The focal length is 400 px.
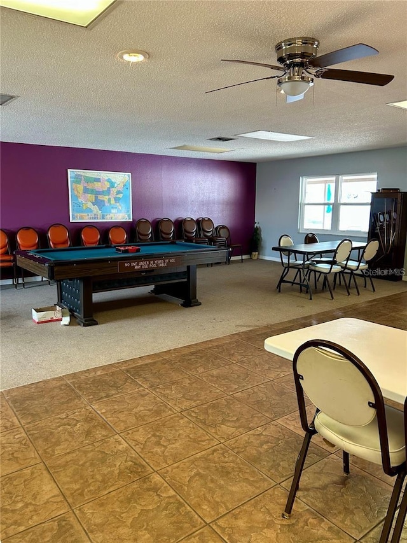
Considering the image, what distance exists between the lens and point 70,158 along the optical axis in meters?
7.29

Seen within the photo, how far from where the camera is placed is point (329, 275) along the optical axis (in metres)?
8.02

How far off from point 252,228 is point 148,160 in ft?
11.4

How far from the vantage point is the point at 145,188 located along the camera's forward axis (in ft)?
27.3

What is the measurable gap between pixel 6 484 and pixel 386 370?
192 centimetres

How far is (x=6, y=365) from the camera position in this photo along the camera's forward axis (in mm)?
3484

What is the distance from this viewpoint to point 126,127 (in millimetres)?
5387

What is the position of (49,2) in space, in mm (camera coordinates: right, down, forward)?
(-841, -1463, 2154)

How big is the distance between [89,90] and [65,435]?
9.70 feet

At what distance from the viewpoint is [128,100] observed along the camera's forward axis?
4.00 m

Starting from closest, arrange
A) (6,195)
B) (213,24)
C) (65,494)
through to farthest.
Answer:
(65,494)
(213,24)
(6,195)

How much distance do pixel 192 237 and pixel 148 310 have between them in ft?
12.0

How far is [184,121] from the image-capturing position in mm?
5086

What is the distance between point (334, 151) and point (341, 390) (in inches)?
291

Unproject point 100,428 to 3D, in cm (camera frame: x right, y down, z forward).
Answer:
(-66, 100, 252)

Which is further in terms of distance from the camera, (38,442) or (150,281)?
(150,281)

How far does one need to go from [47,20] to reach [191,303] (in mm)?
3801

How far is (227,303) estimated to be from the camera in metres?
5.69

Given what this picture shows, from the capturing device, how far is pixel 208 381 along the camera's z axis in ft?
10.5

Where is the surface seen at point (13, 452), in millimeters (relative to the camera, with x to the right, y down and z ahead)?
(-1088, 1039, 2266)

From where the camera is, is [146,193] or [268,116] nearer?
[268,116]

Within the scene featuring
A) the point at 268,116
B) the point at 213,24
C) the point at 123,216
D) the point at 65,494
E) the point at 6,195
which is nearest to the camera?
the point at 65,494
